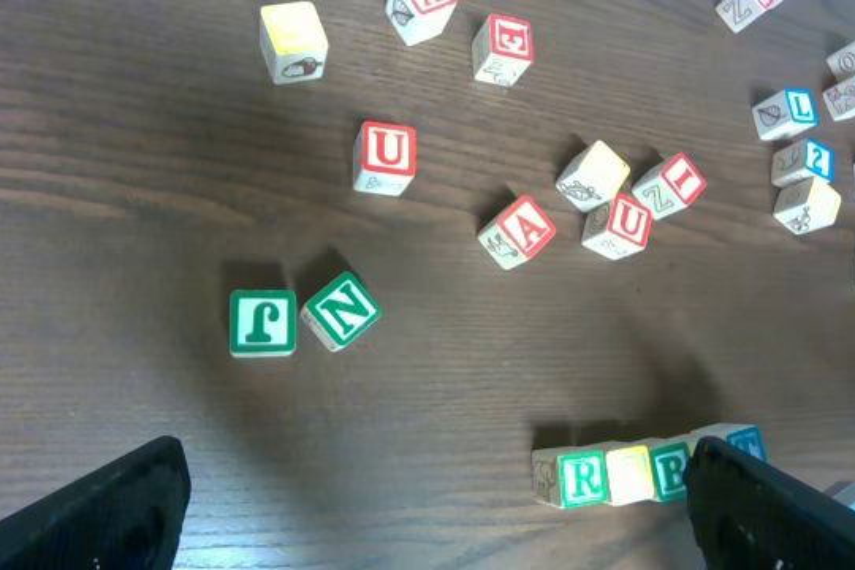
**Question:** In the camera's picture, would you move the gripper up or down to point at the yellow block seen at x=300, y=37?
**Answer:** Up.

**Question:** Relative move from jaws to the red-lettered cube seen at x=385, y=152? No need to be exact.
**Answer:** 3 cm left; 1 cm up; 22 cm forward.

**Question:** For alignment with the green block seen at x=262, y=309, what lateral step should the arm take? No need to be exact.
**Answer:** 8 cm left.

**Question:** How far must the arm move sideways so the gripper is aligned with the yellow block seen at x=300, y=37? No need to be exact.
**Answer:** 7 cm left.

**Question:** Along the gripper's forward direction, how far do the fingertips have left to the green block seen at x=262, y=309? No need to be exact.
**Answer:** Around 15 cm.

